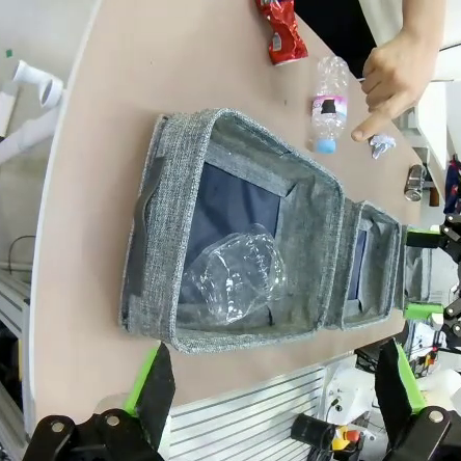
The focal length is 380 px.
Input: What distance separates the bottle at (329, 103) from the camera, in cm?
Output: 56.5
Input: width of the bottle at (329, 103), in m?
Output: 0.057
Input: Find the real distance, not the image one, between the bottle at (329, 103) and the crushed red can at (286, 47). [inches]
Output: 5.1
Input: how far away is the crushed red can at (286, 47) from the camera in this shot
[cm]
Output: 47.2
